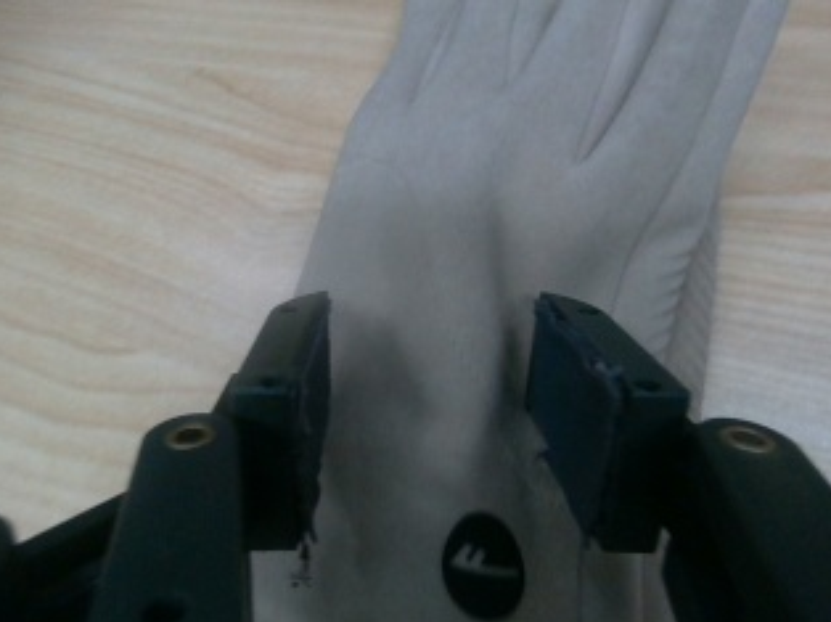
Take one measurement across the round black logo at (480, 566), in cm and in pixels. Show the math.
Real size ~ 1.3 cm
Edge pixels: (443, 566), (522, 566)
Size in pixels = 522 - 443 = 79 px
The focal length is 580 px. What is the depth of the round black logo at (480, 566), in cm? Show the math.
Distance from the camera = focal length * real size / size in pixels = 580 * 1.3 / 79 = 9.5 cm
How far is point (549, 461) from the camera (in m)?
0.091
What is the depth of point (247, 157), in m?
0.168
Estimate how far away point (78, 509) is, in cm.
12.7
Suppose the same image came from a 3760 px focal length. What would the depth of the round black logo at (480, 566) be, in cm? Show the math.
Distance from the camera = focal length * real size / size in pixels = 3760 * 1.3 / 79 = 61.9 cm
